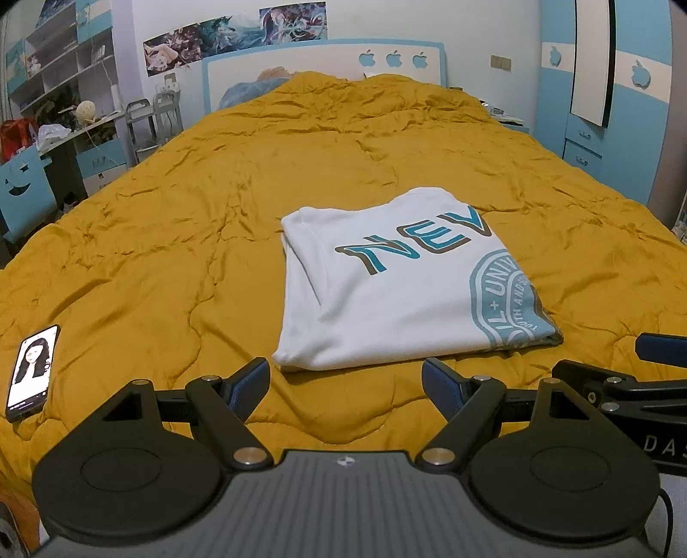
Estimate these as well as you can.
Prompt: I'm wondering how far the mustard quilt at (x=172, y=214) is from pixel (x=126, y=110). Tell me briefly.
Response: Just about 1.53 meters.

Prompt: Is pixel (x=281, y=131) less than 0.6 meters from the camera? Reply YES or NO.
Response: NO

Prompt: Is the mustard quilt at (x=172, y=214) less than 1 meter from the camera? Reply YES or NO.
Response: YES

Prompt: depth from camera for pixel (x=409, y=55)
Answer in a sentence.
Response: That's 1.62 meters.

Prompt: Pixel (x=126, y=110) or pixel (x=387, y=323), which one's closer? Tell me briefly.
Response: Pixel (x=387, y=323), I think.

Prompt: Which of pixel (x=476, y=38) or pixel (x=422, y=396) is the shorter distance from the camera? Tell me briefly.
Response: Pixel (x=422, y=396), it seems.

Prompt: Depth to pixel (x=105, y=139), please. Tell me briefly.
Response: Maybe 1.43 meters.

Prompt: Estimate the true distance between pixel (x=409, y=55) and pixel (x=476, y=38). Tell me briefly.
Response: roughly 0.54 meters

